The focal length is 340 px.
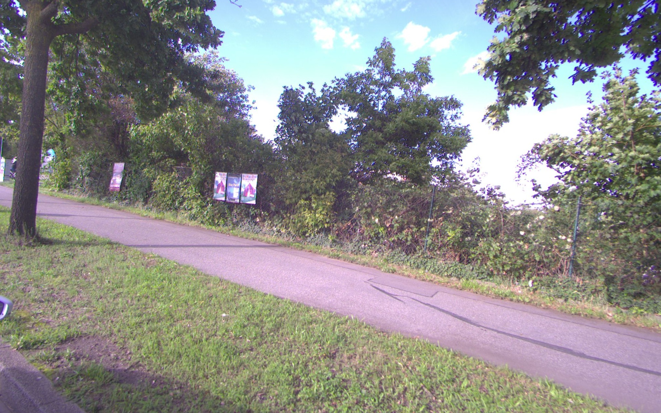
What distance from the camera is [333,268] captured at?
6883mm

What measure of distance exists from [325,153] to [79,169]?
43.2 feet

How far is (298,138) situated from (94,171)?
37.9 ft

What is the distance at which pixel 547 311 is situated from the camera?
18.2ft

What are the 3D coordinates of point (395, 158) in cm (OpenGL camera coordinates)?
(177, 154, -947)

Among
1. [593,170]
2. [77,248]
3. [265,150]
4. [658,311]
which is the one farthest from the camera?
[265,150]

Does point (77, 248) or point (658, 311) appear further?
point (77, 248)

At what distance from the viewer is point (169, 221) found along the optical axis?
1143cm

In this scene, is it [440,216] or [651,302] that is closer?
[651,302]

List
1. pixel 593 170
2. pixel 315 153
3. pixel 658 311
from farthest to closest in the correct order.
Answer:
pixel 315 153 > pixel 593 170 > pixel 658 311

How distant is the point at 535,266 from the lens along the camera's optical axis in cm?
682

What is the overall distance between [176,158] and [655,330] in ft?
47.4

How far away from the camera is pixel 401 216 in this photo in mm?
7718

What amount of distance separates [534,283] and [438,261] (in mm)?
1786

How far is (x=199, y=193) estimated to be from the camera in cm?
1130

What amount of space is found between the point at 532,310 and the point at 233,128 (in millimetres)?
9246

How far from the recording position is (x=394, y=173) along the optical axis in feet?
32.0

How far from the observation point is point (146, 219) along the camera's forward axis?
11.5m

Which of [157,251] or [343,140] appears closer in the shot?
[157,251]

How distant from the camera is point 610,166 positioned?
7204 millimetres

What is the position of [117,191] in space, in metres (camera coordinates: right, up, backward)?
(-9.02, 0.96, -14.32)

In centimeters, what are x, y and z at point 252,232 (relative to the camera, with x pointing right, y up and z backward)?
(-231, -47, -994)

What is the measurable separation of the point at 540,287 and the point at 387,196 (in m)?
3.77
